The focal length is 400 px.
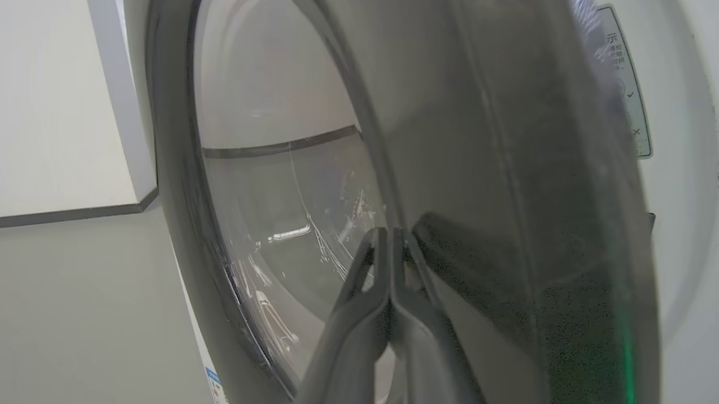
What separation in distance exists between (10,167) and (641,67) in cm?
177.1

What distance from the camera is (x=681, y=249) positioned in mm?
185

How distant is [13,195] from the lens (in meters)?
1.390

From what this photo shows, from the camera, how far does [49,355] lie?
2.731 feet

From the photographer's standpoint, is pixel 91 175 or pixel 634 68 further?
pixel 91 175

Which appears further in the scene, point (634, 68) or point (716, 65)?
point (634, 68)

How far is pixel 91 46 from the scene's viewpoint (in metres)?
1.264

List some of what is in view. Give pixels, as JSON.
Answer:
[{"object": "door", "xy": [507, 207]}]

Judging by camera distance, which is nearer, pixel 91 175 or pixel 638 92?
pixel 638 92

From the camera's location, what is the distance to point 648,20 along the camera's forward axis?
0.525ft

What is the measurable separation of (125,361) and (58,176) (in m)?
0.940

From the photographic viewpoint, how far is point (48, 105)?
1.314 metres

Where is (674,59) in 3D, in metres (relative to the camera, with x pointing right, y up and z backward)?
(0.135, 0.061, -0.159)

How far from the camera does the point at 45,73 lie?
1.270 m

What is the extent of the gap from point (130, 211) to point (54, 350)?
0.805m

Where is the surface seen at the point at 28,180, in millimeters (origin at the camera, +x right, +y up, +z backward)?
(-1144, 73, -1388)

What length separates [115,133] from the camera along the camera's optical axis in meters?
1.449

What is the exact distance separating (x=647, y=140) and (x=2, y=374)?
1088 millimetres
